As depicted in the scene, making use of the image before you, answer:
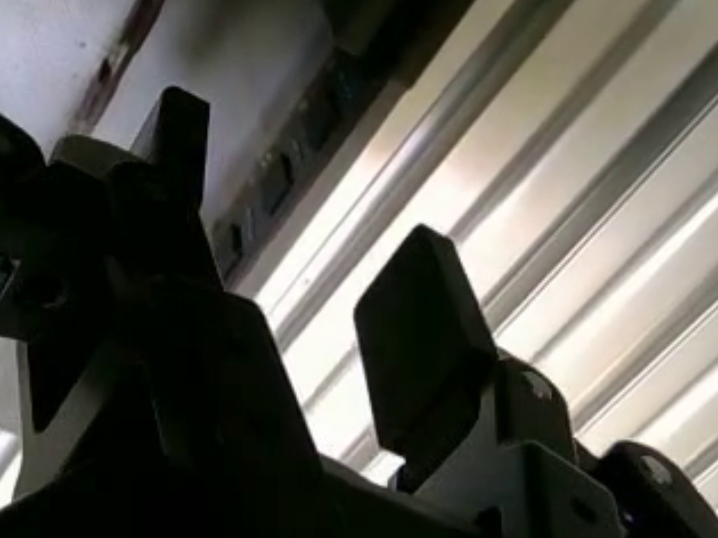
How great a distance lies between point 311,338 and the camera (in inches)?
8.16

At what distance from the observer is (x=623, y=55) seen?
180 mm

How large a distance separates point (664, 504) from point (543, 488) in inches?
0.99

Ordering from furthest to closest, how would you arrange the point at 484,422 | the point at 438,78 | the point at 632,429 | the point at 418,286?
the point at 632,429 → the point at 438,78 → the point at 418,286 → the point at 484,422

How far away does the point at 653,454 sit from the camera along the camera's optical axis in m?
0.124

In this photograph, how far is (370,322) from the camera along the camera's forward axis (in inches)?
6.09

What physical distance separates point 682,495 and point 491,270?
93 millimetres

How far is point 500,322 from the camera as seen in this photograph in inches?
8.37

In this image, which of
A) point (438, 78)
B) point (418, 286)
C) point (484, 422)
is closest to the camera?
point (484, 422)

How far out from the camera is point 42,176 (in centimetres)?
10.9

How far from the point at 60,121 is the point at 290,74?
0.145 feet

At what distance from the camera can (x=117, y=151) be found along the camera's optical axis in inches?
4.92

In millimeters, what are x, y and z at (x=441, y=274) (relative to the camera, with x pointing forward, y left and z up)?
(142, -12, -1)

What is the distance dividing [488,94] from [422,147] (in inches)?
0.65

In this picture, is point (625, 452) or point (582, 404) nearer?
point (625, 452)

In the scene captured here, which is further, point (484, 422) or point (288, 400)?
point (484, 422)

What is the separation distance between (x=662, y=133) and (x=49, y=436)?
5.57 inches

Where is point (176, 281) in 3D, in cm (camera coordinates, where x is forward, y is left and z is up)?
(10.0, 2.0, -0.1)

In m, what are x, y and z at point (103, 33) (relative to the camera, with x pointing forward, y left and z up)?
(0.156, 0.046, 0.042)

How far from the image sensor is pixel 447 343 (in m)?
0.132

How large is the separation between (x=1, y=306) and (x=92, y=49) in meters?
0.073

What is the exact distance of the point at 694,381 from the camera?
0.230 m
